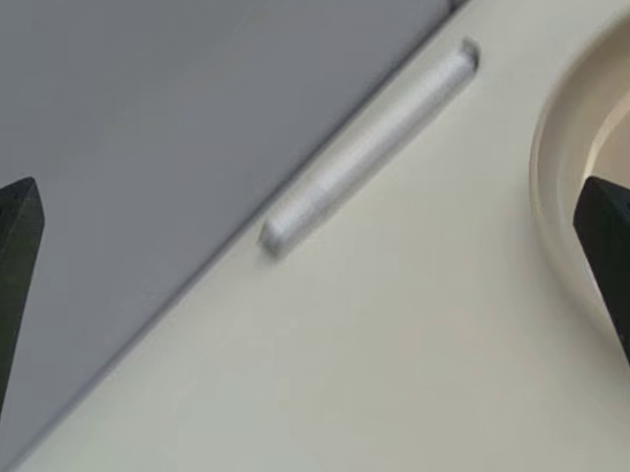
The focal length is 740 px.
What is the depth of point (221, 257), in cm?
43.3
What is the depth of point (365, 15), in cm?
40.8
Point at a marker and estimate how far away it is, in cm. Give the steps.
Location: (300, 213)
Endpoints: (264, 247), (477, 47)
Size in the image = sqrt((477 - 264)**2 + (247 - 47)**2) = 292 px
True size ~ 16.5 cm
Distance = focal length * true size / size in the image = 740 * 16.5 / 292 = 41.8 cm
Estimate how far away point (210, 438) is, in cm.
37.8
